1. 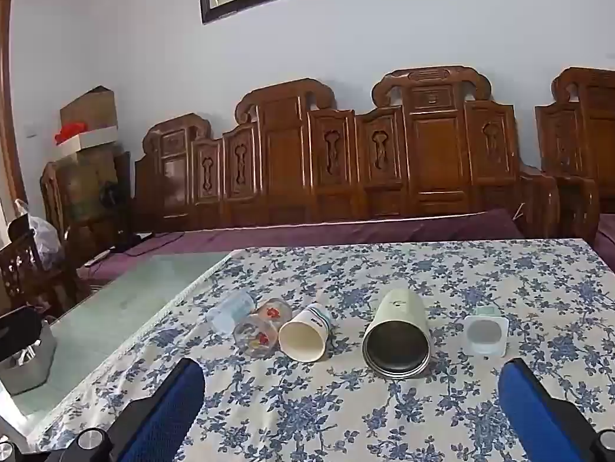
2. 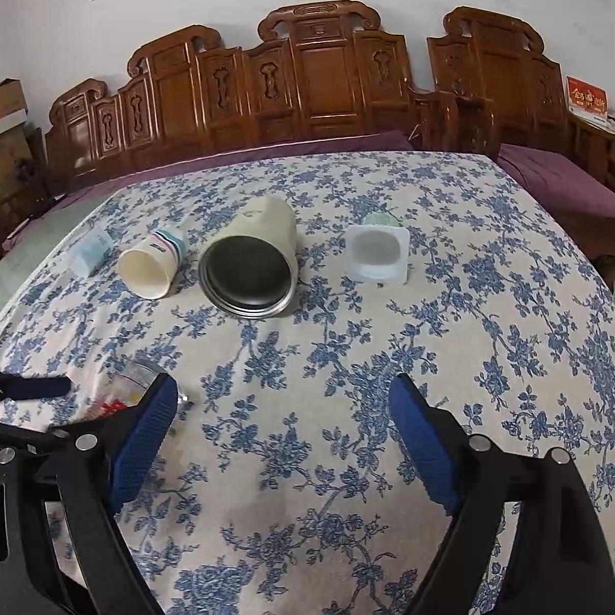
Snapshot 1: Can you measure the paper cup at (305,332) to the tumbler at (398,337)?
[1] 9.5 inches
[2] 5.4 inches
[2] 5.4 inches
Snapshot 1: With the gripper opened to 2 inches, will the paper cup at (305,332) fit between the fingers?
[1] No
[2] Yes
[1] No
